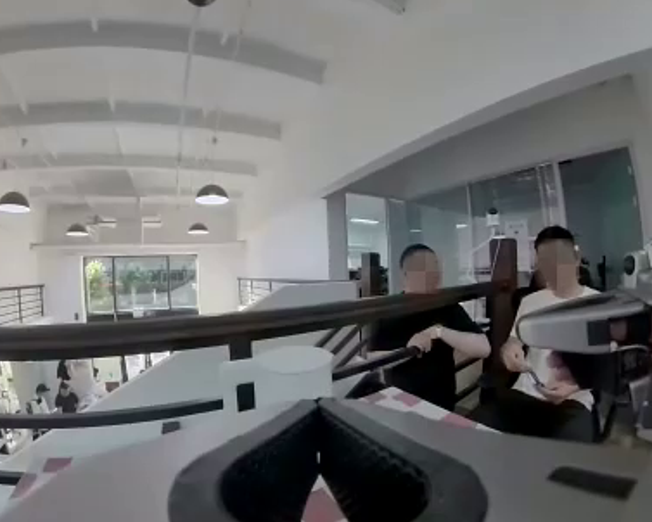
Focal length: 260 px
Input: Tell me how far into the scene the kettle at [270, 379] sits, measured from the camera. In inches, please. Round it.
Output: 15 in from the camera.
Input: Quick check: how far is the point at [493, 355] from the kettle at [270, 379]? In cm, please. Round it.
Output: Just about 149 cm.
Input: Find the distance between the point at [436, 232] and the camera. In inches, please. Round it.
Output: The depth is 171 in.
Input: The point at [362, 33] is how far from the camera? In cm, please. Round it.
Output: Looks like 244 cm.
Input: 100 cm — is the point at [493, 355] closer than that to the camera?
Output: no
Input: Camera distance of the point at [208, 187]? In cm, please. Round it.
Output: I'd estimate 368 cm.
